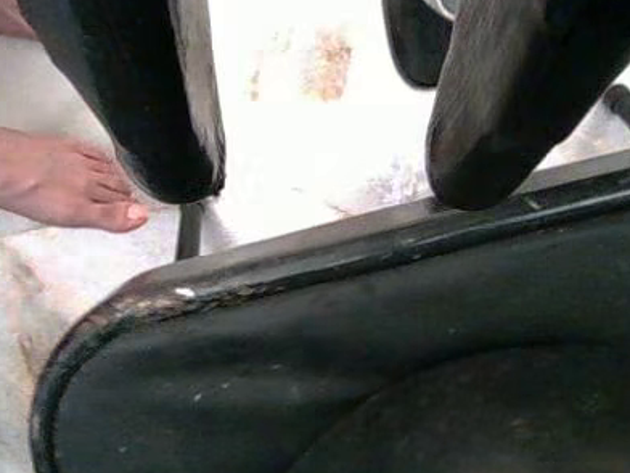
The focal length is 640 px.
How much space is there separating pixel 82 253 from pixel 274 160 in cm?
22.3

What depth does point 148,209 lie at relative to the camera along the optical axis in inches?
25.72

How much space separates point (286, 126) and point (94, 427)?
0.46m

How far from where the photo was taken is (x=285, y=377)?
0.18 m

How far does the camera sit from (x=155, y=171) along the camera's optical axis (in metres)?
0.09

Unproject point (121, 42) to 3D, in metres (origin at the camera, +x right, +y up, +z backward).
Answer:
(-0.019, 0.019, -0.062)

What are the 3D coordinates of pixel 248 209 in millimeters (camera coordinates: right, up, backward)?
(-66, 27, -642)

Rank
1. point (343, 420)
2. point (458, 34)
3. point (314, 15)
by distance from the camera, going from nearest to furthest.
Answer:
point (458, 34) < point (343, 420) < point (314, 15)

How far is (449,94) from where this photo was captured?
96mm

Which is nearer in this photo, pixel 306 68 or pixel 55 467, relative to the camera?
pixel 55 467

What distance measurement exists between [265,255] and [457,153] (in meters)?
0.10

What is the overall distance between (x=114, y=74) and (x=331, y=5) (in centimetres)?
57.4

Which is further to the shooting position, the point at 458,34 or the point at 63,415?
the point at 63,415

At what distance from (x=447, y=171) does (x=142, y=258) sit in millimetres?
598

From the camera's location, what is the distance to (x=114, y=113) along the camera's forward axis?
71 mm

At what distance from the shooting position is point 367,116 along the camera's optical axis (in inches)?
24.30

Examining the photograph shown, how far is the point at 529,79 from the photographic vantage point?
0.230ft

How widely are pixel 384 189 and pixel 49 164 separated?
0.31 m

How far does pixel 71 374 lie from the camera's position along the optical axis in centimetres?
19.6

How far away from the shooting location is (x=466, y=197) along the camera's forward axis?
102 mm

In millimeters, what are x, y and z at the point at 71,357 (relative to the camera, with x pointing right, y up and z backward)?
(-74, -37, -196)

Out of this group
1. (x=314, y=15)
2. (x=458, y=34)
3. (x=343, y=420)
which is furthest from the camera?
(x=314, y=15)

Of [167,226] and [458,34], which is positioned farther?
[167,226]
